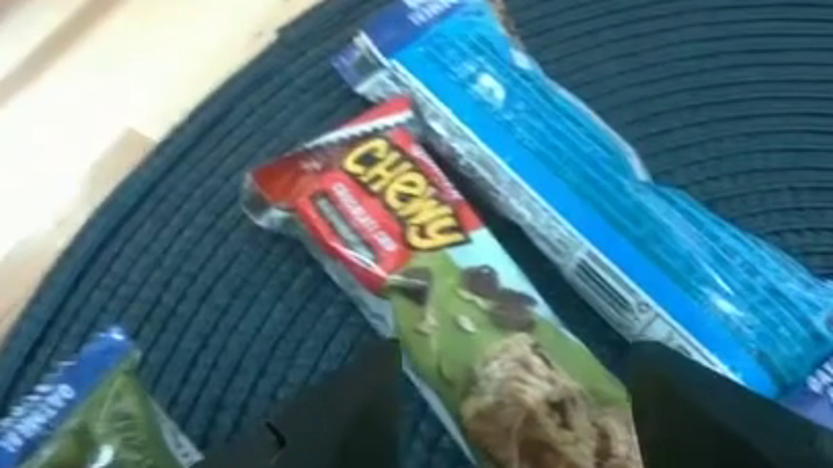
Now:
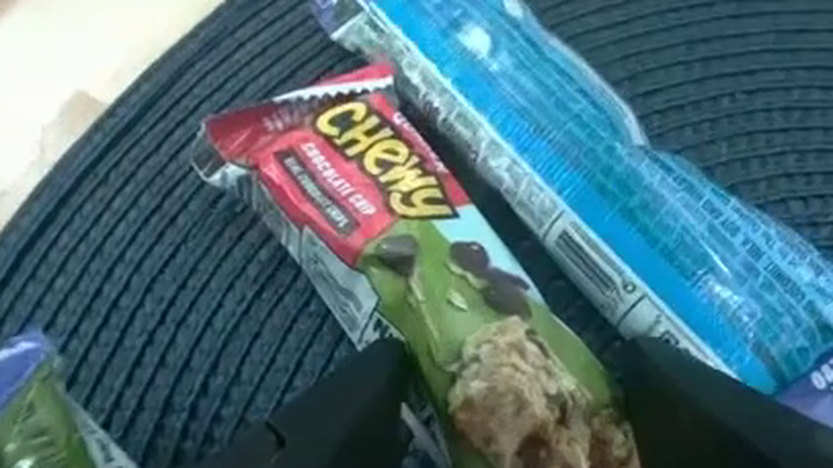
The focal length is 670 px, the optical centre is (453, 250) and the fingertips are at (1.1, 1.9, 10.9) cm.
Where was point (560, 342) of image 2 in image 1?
[566, 354]
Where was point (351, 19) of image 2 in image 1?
[374, 74]
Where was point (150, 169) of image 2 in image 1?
[206, 190]
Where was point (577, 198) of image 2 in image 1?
[592, 229]
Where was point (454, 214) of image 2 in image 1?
[467, 240]
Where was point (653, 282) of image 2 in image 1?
[664, 302]
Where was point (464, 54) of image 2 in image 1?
[482, 104]
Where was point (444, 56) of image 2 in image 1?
[463, 106]
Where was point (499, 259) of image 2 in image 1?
[509, 279]
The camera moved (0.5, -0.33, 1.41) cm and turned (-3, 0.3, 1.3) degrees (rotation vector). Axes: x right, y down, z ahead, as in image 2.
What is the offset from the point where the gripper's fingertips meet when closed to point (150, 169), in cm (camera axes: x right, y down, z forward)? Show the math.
Same point in image 1: (206, 190)
Lens distortion: small
With the camera's turn undone = (206, 190) rotated by (3, -0.3, -1.3) degrees = (199, 160)
Disparity in x = 199 - 150 = 49 px
Pixels from centre = 199 - 453 = -254 px
Depth = (focal length * move right - pixels from centre * move ahead) / disparity = (670 * 0.5 - (-254) * 1.41) / 49 = (335 - (-358.14)) / 49 = 693.14 / 49 = 14.1 cm
Right of the camera = (x - centre x) * depth / focal length = (150 - 453) * 14.1 / 670 = -6.4 cm
Down from the camera = (y - centre y) * depth / focal length = (169 - 250) * 14.1 / 670 = -1.7 cm
From the fingertips = (right, down, depth) - fingertips = (-6.4, -1.7, 14.1) - (1.1, 1.9, 10.9) = (-7.5, -3.6, 3.2) cm
Between the fingers? no
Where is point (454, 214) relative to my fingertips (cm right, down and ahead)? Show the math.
Same point in image 1: (467, 240)
Lens distortion: small
With the camera's turn undone = (467, 240) rotated by (3, -0.3, -1.3) degrees = (463, 205)
Disparity in x = 463 - 454 = 9 px, too small to triangulate
Estimated depth ≈ 11.4 cm
Right of the camera = (x - centre x) * depth / focal length = (454 - 453) * 11.4 / 670 = 0.0 cm
Down from the camera = (y - centre y) * depth / focal length = (214 - 250) * 11.4 / 670 = -0.6 cm
From the fingertips = (right, down, depth) - fingertips = (0.0, -0.6, 11.4) - (1.1, 1.9, 10.9) = (-1.1, -2.5, 0.5) cm
Between the fingers? no
